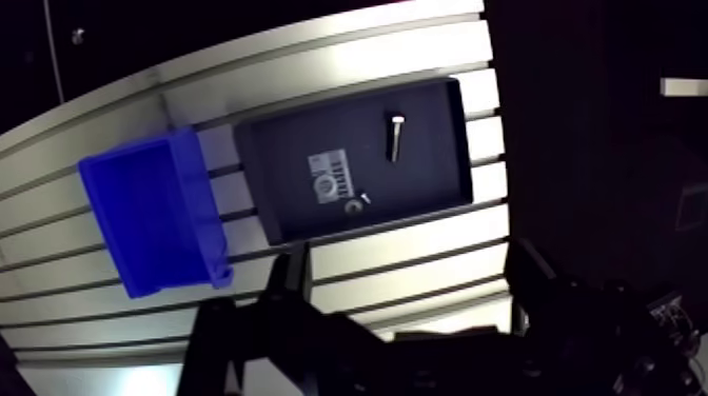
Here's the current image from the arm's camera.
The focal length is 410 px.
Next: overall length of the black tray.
Roughly 21.1 centimeters.

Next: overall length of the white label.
Roughly 5.0 centimeters.

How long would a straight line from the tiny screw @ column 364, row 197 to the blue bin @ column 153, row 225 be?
Roughly 23.3 centimeters.

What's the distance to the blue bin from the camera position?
Roughly 41.5 centimeters.

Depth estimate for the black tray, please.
Roughly 40.2 centimeters.

